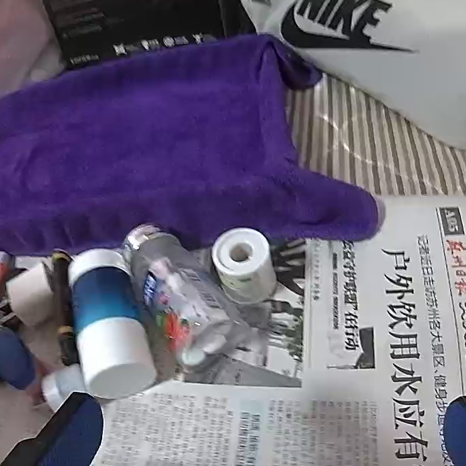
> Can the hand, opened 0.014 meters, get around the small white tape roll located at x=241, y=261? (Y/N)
N
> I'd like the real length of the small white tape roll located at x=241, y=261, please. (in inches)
I'd guess 1.6 inches.
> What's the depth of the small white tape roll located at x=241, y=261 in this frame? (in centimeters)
21.4 centimeters, roughly.
